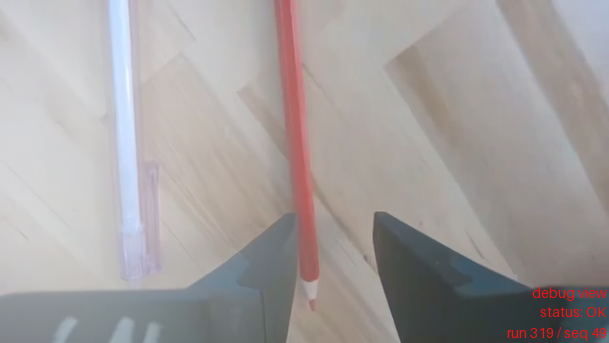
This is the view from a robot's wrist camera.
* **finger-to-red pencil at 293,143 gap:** 0.03 metres
